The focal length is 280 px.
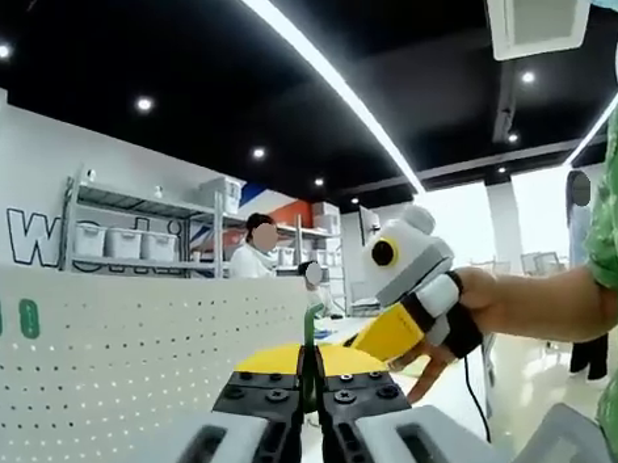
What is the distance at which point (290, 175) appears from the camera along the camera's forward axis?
179.84 inches

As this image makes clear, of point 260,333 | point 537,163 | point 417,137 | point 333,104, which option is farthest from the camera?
point 537,163

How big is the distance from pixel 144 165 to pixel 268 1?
7.467 feet

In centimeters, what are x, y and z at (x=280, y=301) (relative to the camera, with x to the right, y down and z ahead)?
(-5.8, 14.1, 54.8)

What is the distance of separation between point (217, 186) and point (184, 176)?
552 mm

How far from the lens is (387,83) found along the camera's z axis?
2555mm

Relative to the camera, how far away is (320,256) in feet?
14.772

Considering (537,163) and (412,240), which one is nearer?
(412,240)

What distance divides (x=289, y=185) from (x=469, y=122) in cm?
317.2

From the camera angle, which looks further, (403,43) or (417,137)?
(417,137)

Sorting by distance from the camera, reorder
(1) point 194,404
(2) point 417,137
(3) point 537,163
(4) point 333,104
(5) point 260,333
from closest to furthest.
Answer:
1. (1) point 194,404
2. (5) point 260,333
3. (4) point 333,104
4. (2) point 417,137
5. (3) point 537,163

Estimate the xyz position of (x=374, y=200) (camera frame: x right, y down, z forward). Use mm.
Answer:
(1461, -690, 6031)

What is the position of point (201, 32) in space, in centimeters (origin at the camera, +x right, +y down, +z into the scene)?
(-89.4, -163.9, 173.3)

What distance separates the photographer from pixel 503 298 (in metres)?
0.208

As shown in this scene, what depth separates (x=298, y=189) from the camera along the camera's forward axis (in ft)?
16.581

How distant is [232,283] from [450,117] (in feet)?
12.302

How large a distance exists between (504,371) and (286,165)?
3.989m

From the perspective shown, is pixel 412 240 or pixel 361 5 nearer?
pixel 412 240

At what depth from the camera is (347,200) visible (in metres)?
5.909

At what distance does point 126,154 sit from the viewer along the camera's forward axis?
2440 mm

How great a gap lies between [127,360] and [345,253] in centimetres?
580.0

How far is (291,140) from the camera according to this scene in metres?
3.621

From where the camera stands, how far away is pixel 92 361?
22.7 cm
